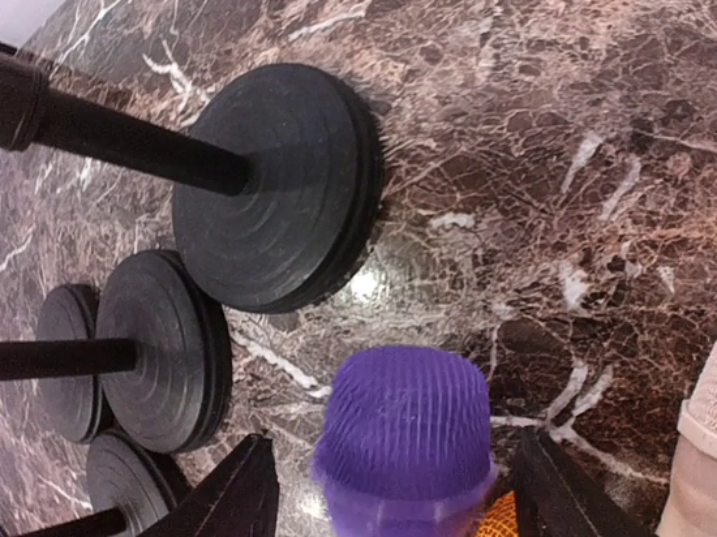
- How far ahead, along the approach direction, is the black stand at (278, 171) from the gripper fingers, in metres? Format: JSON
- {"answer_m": 0.097}
